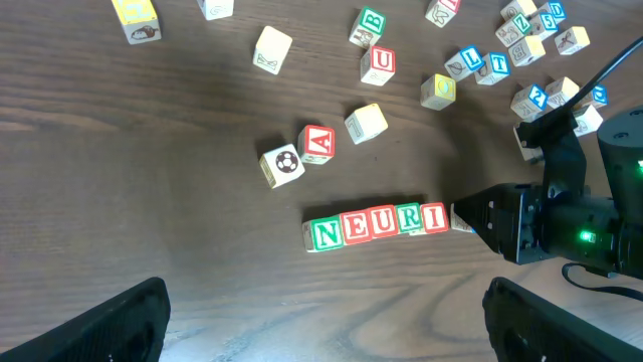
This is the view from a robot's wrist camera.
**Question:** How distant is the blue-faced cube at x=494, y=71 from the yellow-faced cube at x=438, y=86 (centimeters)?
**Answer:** About 10.1 cm.

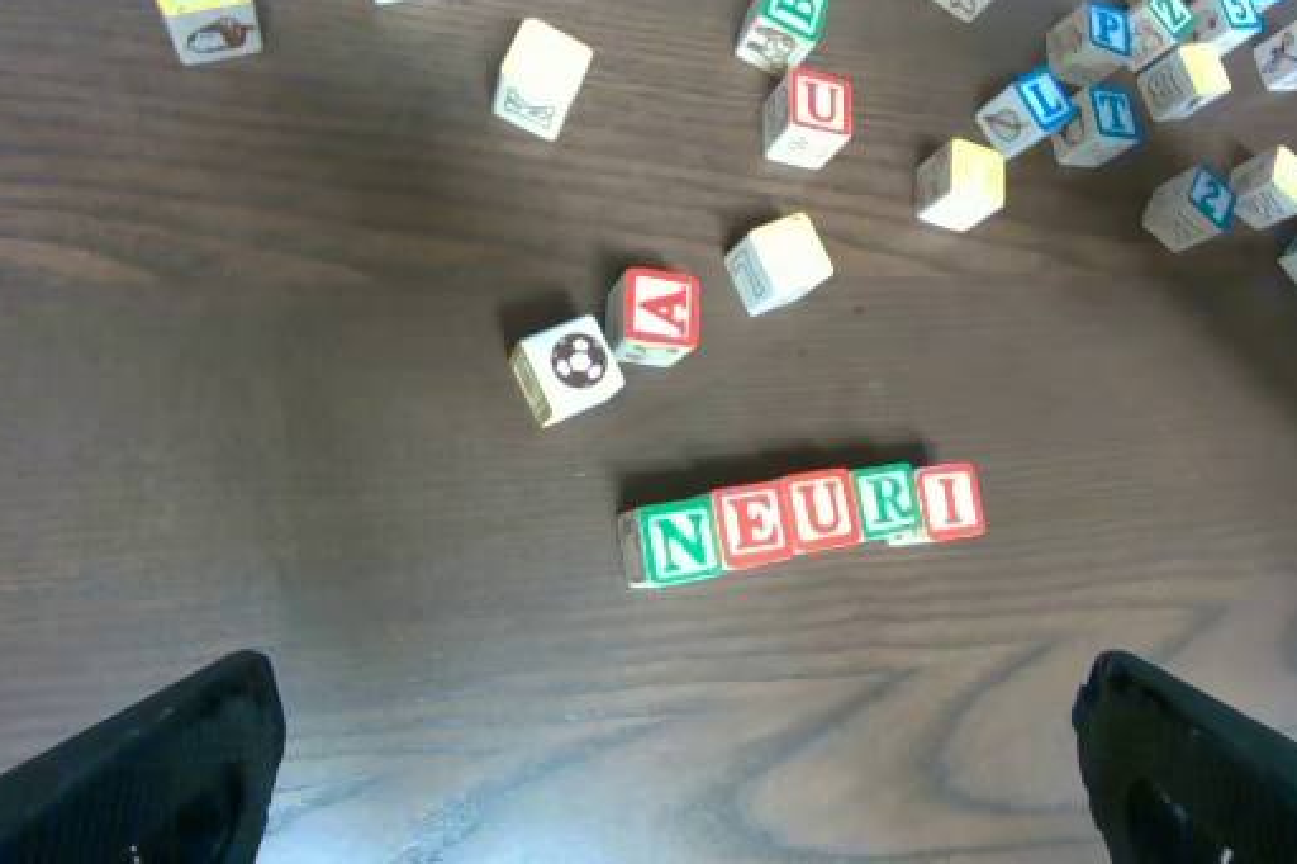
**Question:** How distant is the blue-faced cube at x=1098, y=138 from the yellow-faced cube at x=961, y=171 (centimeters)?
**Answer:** About 10.0 cm.

